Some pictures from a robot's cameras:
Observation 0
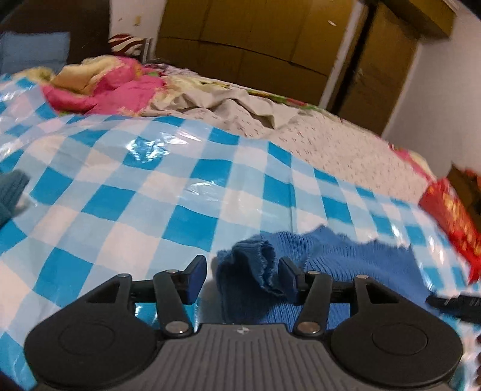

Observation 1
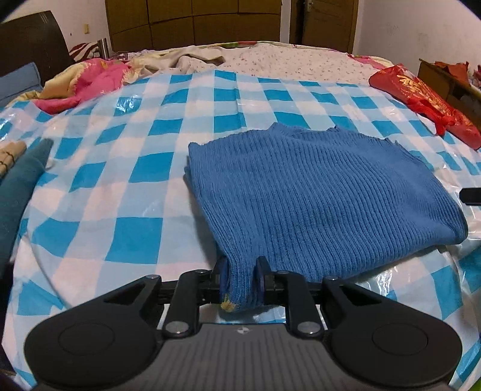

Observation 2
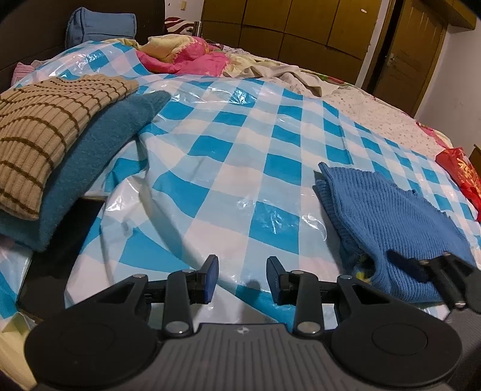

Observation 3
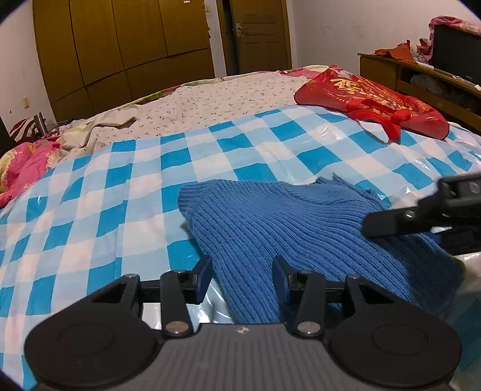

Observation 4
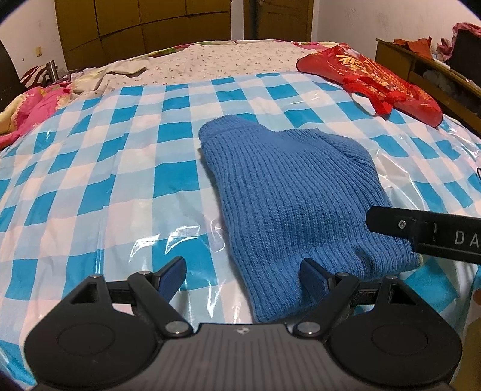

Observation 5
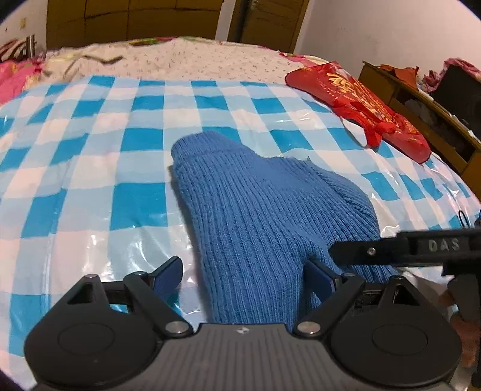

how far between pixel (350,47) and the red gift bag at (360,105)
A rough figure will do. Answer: My estimate is 204 cm.
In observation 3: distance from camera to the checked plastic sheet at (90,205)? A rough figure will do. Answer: About 31 cm.
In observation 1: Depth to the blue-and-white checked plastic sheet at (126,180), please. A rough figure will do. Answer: Roughly 26 cm.
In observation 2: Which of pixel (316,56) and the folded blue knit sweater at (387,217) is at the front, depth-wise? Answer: Going with the folded blue knit sweater at (387,217).
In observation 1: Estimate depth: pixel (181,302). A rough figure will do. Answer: The camera is 8 cm from pixel (181,302).
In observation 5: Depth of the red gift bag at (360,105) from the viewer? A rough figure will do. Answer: Estimated at 46 cm.
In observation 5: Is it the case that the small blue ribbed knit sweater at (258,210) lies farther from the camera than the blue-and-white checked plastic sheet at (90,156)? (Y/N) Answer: N.
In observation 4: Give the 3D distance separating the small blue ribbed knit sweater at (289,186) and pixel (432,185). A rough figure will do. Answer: Roughly 24 cm.
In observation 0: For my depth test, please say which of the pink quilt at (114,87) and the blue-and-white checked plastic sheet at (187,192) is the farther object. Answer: the pink quilt
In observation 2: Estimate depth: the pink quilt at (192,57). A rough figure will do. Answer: The depth is 65 cm.
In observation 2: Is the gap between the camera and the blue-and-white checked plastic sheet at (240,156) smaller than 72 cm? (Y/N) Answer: Y.
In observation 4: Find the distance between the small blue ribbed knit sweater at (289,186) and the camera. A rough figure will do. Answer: Around 19 cm.
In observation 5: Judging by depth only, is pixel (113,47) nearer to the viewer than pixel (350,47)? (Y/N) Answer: Y.
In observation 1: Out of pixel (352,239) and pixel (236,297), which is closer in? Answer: Pixel (236,297) is in front.
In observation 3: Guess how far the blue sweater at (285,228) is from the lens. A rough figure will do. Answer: 19 cm, roughly.
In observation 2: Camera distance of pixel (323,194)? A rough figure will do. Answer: I'd estimate 29 cm.
